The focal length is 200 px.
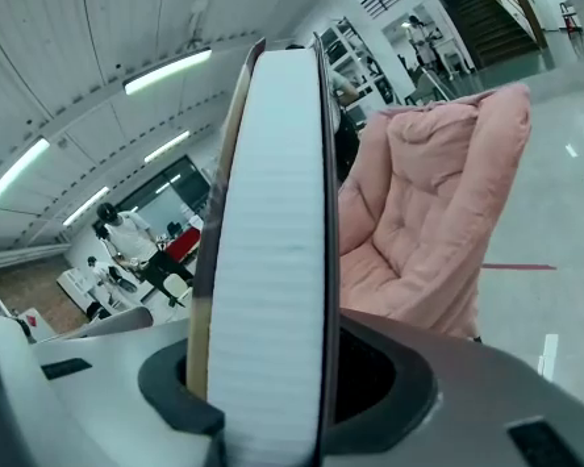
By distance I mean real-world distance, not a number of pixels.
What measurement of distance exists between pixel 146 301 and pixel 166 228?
1.84 metres

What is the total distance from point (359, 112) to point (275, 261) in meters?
2.15

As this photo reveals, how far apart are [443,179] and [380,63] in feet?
8.88

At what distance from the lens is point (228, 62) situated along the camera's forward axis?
2.76 meters

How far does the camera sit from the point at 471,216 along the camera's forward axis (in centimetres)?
22.7

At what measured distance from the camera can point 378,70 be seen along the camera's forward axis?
6.547ft

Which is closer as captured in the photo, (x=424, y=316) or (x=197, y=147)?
(x=424, y=316)

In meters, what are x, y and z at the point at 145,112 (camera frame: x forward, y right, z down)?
(2.494, -2.478, -1.974)

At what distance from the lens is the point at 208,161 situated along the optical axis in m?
4.75

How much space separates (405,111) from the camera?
49.5cm

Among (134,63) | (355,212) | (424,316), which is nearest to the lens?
(424,316)

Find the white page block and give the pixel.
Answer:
[274,270]

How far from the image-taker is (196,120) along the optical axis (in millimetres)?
3933

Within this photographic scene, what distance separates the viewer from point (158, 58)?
5.341ft

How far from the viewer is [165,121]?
325.1 cm

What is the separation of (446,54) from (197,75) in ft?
15.06

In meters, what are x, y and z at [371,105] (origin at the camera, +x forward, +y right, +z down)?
(1.630, 0.789, -1.224)

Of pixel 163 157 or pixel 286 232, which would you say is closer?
pixel 286 232
